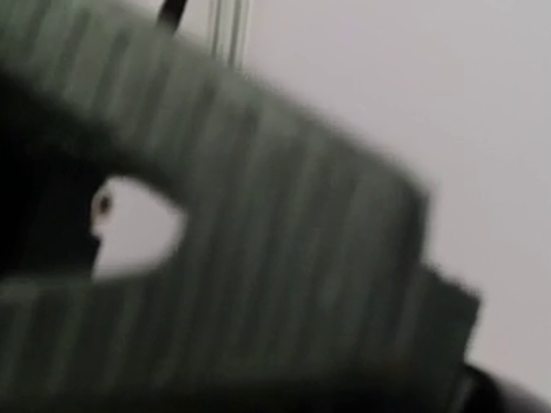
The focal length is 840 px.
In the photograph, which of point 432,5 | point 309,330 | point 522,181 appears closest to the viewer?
point 309,330

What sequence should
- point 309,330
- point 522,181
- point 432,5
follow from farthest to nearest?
point 432,5
point 522,181
point 309,330

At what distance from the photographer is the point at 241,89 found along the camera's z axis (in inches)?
2.13

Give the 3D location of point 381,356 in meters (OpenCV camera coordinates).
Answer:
(0.006, 0.009, 0.050)

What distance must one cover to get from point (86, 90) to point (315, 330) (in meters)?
0.022

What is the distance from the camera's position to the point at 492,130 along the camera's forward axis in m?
0.696

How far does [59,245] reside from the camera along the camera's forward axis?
0.382 feet

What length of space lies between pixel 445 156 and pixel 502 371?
0.637ft

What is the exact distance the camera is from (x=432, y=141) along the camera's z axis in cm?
74.3

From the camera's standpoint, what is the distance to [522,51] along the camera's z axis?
672 millimetres

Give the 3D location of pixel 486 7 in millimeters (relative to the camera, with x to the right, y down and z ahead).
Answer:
(180, -171, 697)

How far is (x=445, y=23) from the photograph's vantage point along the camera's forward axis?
730 millimetres

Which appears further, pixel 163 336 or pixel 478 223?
pixel 478 223

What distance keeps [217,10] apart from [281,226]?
2.951 ft

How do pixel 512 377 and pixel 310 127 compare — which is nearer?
pixel 310 127

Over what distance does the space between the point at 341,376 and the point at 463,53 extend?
69.9 cm

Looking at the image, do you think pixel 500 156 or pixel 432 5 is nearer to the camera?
pixel 500 156

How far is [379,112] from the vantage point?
0.787 m

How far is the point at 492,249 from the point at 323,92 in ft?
0.813

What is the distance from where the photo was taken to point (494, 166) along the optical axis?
2.285 ft

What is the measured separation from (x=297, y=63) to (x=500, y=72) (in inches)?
9.77

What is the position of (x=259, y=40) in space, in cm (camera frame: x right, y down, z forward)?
(-1.7, -18.2, 91.1)

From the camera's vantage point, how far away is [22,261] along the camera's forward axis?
11.3cm
